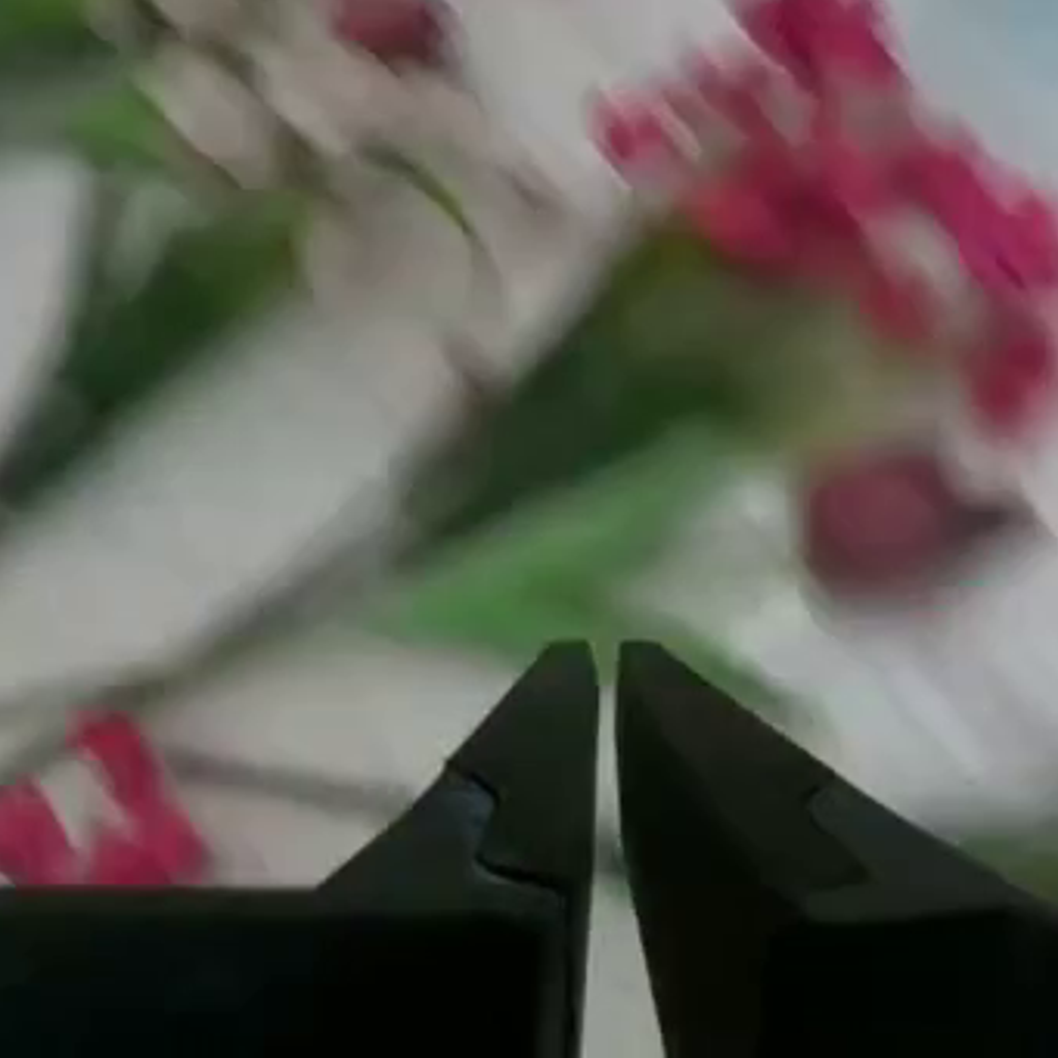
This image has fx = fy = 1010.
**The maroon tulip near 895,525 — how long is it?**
43 millimetres

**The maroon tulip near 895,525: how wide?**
30 millimetres

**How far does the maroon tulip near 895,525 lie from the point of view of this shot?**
216 millimetres

